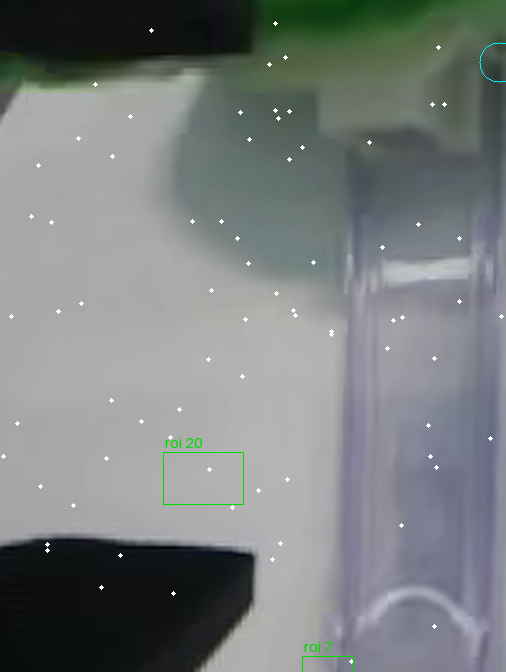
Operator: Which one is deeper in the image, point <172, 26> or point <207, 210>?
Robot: point <207, 210>
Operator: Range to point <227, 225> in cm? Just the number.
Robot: 28.2
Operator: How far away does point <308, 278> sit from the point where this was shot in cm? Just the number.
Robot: 27.3
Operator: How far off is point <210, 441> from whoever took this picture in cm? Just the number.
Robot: 28.1
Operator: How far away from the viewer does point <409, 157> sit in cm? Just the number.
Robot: 26.3
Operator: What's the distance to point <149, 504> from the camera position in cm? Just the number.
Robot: 28.6
